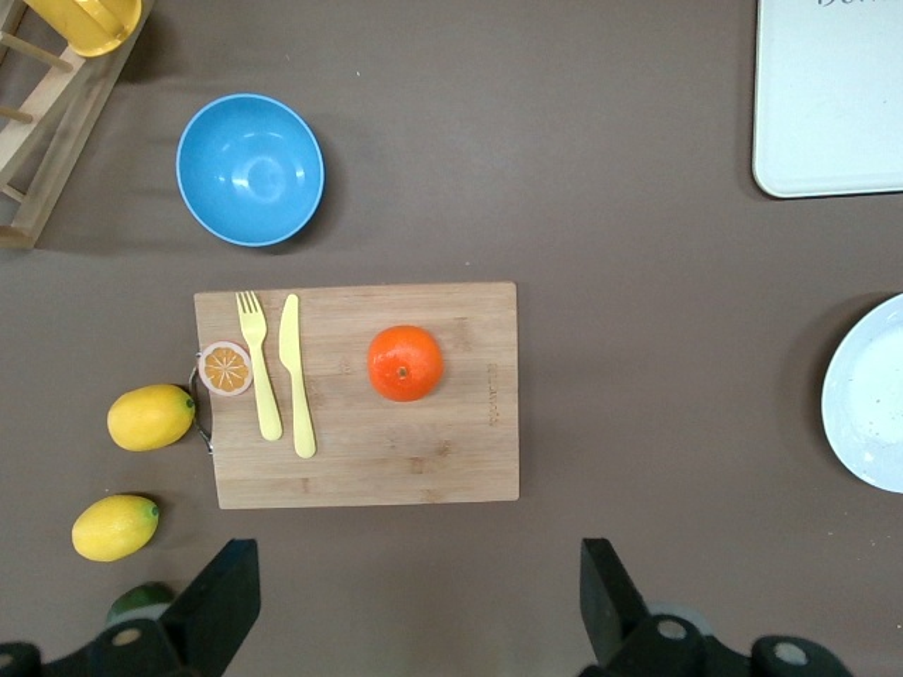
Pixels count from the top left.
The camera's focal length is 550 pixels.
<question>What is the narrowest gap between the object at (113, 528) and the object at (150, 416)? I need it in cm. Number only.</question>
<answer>6.3</answer>
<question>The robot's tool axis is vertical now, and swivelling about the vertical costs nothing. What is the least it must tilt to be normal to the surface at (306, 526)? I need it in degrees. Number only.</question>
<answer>0</answer>
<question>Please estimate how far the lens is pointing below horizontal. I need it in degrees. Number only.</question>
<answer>81</answer>
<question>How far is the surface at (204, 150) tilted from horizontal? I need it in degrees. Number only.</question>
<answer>50</answer>
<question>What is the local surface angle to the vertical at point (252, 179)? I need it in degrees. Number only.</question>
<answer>83</answer>
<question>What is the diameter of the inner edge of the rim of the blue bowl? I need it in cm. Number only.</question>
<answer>12.4</answer>
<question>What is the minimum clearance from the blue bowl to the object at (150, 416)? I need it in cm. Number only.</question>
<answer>15.8</answer>
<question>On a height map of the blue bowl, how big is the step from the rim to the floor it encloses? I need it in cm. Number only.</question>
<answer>4.0</answer>
